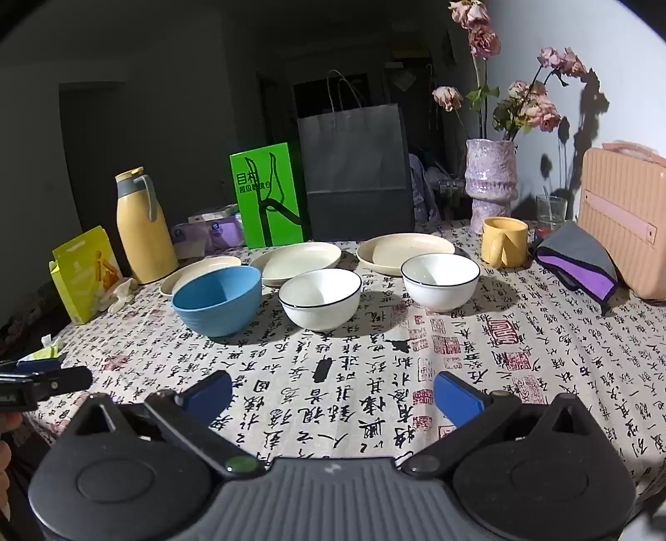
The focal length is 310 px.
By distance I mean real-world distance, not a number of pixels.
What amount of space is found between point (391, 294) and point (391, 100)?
122.84 inches

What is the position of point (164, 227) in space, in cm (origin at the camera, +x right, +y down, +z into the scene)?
(-47.2, -20.2, 75.3)

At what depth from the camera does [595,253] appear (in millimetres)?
400

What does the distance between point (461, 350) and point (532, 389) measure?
10.7 cm

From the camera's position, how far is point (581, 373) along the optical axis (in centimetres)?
27.3

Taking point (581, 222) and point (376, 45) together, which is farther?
point (376, 45)

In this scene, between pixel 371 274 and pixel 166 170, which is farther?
pixel 166 170

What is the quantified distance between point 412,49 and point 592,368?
3.57 meters

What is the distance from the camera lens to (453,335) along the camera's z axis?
1.273 feet

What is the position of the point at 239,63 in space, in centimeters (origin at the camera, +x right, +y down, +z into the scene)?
(-102.4, -257.1, 251.9)

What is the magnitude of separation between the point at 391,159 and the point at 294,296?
41.5 centimetres

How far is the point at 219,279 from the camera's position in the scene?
52.6cm

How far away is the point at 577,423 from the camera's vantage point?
0.199ft

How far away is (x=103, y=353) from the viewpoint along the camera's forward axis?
0.45m

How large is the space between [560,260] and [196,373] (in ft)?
2.04

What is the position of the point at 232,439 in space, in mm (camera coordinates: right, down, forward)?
(-104, 143, 285)

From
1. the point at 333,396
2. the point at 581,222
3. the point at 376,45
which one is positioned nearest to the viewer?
the point at 333,396

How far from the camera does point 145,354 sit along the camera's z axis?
0.45 metres

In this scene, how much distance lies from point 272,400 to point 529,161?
1.32m

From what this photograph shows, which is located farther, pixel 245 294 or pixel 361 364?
pixel 245 294

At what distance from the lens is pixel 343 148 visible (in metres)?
0.68

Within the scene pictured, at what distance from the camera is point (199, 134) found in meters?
2.65

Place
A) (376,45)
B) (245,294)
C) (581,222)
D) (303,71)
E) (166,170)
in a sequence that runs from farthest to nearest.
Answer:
(303,71), (376,45), (166,170), (581,222), (245,294)
